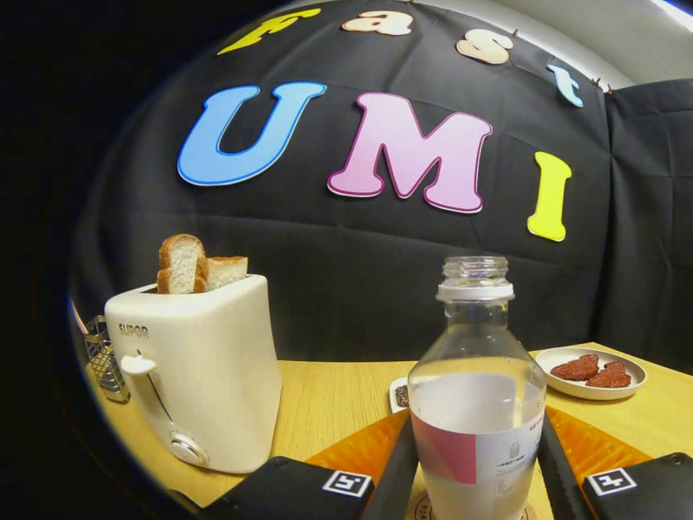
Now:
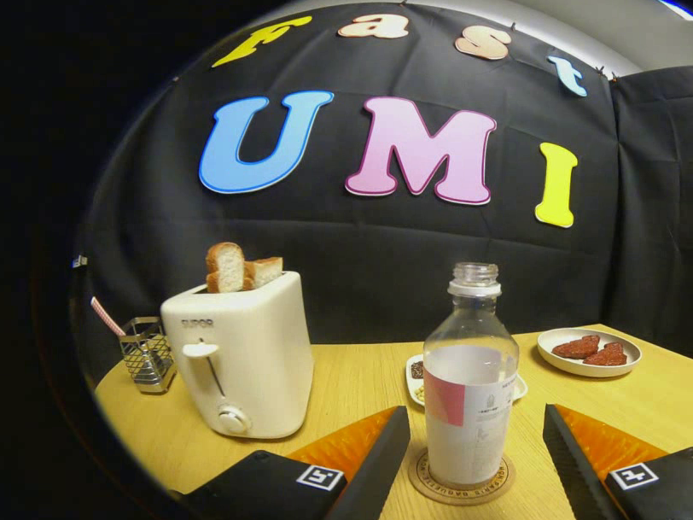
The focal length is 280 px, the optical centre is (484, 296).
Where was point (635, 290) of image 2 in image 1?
[625, 308]
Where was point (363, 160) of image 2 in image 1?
[349, 158]
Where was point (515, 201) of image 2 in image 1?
[507, 211]
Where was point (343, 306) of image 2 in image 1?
[319, 319]
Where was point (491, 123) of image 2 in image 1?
[486, 127]
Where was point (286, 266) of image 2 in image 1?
[252, 269]
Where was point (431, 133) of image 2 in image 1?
[424, 134]
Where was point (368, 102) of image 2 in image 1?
[361, 97]
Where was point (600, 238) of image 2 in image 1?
[591, 254]
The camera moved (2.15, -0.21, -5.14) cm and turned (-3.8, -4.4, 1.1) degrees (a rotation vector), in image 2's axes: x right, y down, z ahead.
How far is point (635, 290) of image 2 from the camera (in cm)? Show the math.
Same point in image 1: (625, 308)
Lens distortion: too large to triangulate
Depth by eye ≈ 97.4 cm
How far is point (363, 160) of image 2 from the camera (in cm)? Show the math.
Same point in image 1: (349, 158)
Lens distortion: too large to triangulate
Depth by eye ≈ 47.0 cm
